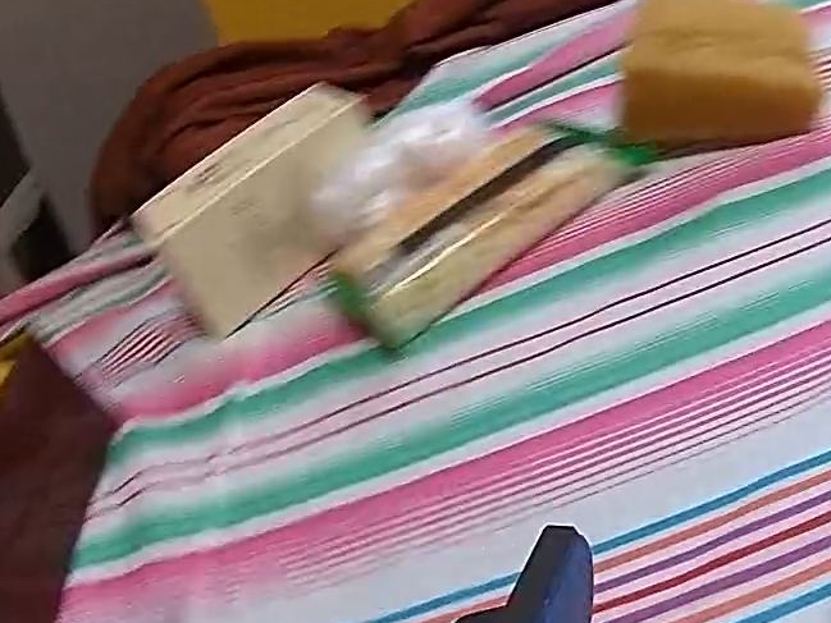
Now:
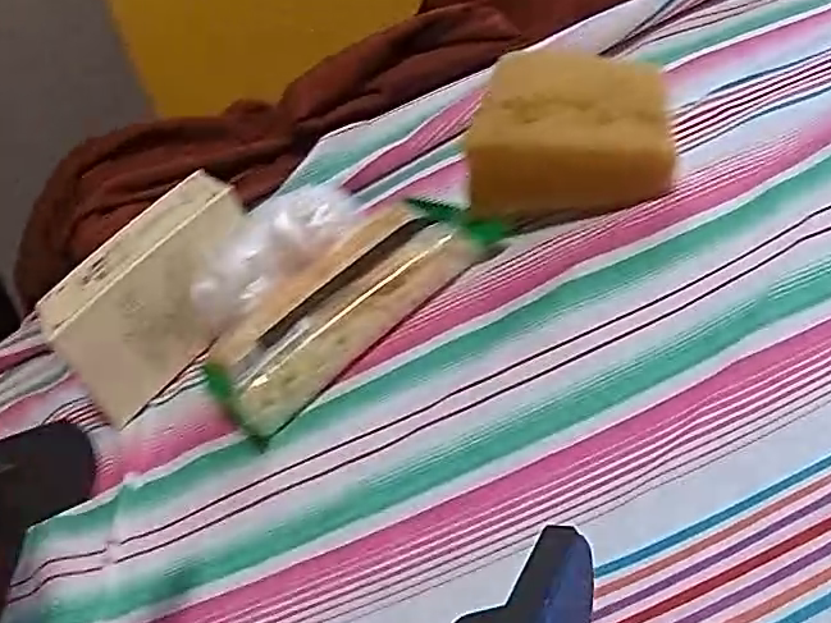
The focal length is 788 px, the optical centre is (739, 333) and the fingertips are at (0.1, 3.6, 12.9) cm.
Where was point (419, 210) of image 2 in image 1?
[557, 132]
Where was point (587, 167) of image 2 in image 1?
[738, 98]
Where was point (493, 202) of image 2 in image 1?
[639, 127]
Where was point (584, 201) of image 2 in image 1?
[730, 132]
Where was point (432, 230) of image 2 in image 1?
[574, 151]
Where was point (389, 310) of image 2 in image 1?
[537, 223]
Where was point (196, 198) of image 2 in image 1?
[321, 108]
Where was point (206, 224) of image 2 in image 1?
[329, 135]
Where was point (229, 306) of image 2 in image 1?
[350, 218]
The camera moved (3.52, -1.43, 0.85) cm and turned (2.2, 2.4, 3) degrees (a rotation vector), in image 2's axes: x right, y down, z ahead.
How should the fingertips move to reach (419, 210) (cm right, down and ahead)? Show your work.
Match in image 1: (557, 132)
Lens distortion: too large to triangulate
Estimated depth ≈ 26.5 cm
Right of the camera ≈ -11.5 cm
Down from the camera ≈ -4.4 cm
From the fingertips = (right, down, depth) − fingertips = (-11.5, -4.4, 26.5) − (0.1, 3.6, 12.9) = (-11.6, -8.0, 13.6) cm
Between the fingers? no
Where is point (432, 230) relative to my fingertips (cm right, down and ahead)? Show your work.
Match in image 1: (574, 151)
Lens distortion: too large to triangulate
Estimated depth ≈ 24.9 cm
Right of the camera ≈ -10.3 cm
Down from the camera ≈ -3.5 cm
From the fingertips = (right, down, depth) − fingertips = (-10.3, -3.5, 24.9) − (0.1, 3.6, 12.9) = (-10.4, -7.1, 12.0) cm
Between the fingers? no
